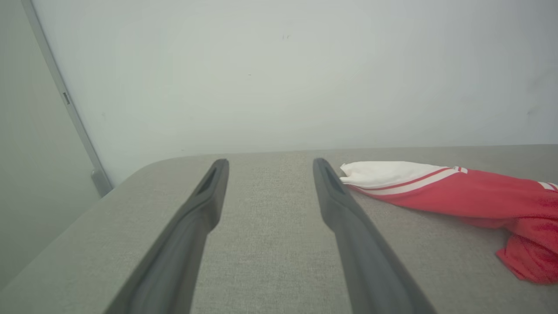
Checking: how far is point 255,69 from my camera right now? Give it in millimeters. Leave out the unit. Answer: 619
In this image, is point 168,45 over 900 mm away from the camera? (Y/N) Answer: N
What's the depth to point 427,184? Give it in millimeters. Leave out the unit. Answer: 284
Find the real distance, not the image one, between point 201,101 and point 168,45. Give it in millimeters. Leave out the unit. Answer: 179
